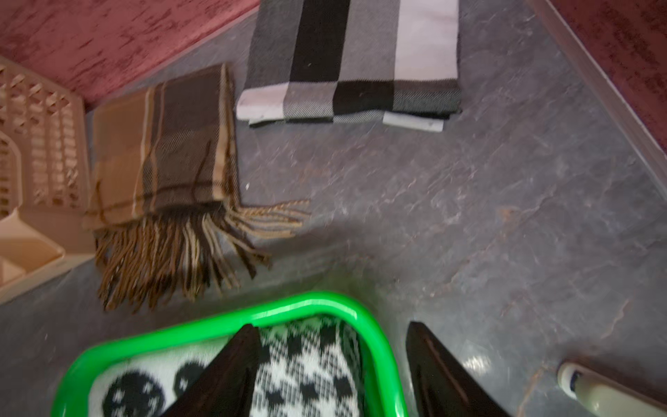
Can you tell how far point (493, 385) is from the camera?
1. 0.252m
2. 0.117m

1

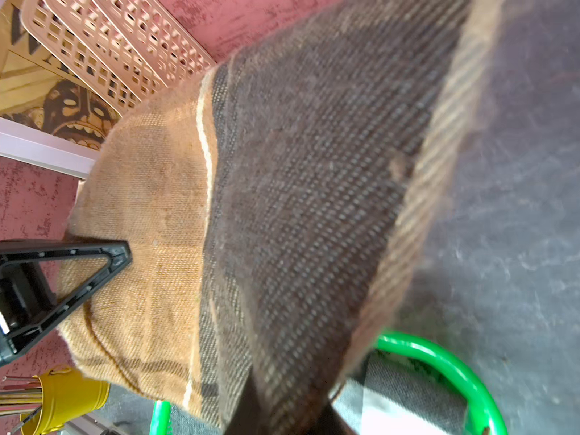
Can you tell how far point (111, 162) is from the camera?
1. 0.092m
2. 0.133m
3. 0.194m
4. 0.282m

3

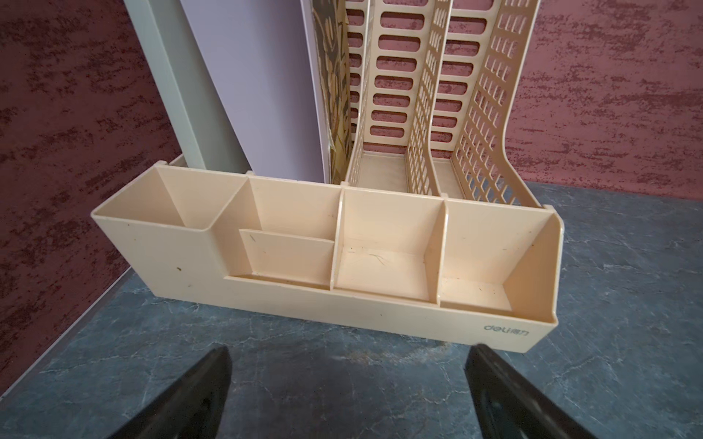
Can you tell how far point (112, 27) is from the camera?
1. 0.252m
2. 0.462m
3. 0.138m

1

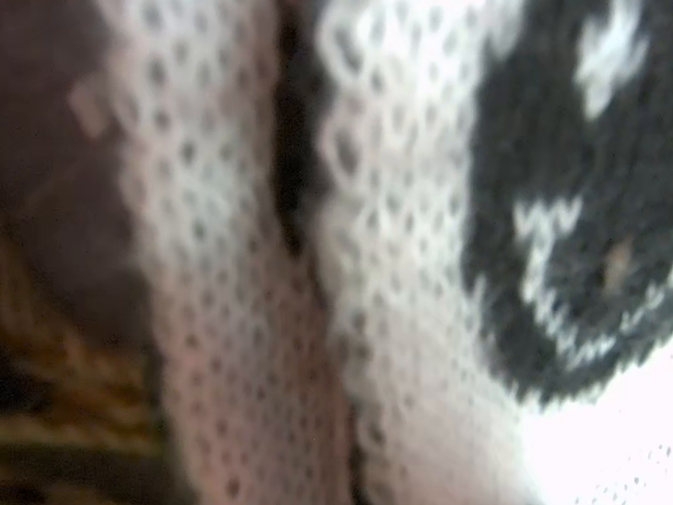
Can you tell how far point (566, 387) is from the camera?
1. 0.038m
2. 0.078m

2

